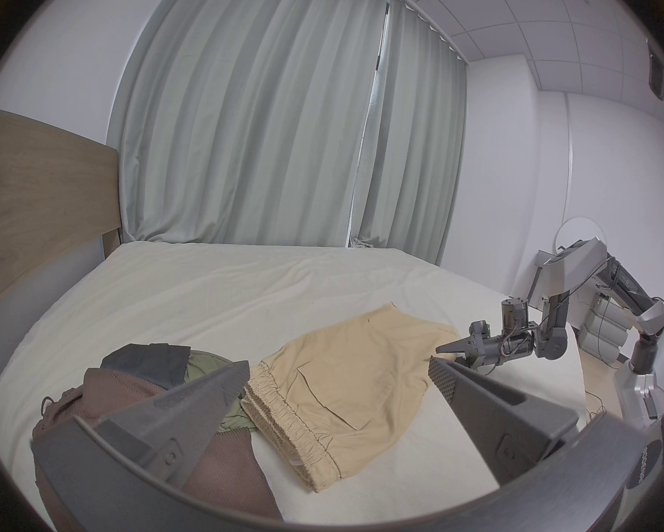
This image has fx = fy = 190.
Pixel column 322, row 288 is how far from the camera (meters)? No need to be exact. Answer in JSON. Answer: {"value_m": 0.65}
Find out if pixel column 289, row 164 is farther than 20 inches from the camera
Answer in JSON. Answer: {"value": true}
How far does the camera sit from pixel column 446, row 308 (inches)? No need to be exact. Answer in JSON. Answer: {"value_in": 25}
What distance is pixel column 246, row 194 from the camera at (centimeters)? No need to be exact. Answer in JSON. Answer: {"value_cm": 100}
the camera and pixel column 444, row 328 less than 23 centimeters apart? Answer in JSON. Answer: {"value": false}
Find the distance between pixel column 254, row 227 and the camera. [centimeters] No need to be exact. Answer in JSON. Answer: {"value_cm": 110}
